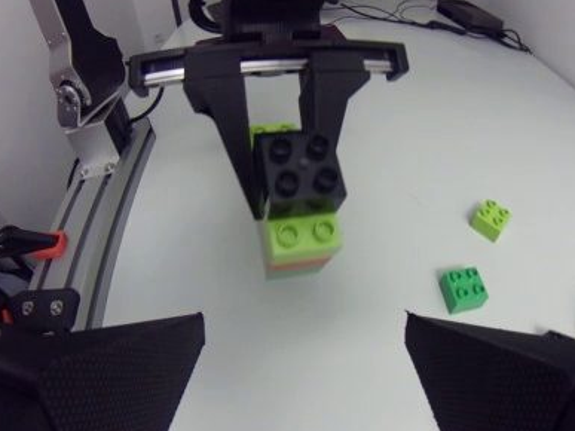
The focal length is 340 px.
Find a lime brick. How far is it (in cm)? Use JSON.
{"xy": [303, 238], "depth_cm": 14.5}
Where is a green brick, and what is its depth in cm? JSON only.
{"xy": [462, 284], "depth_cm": 25.4}
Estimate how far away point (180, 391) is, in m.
0.092
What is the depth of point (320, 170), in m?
0.134
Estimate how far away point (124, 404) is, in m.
0.061
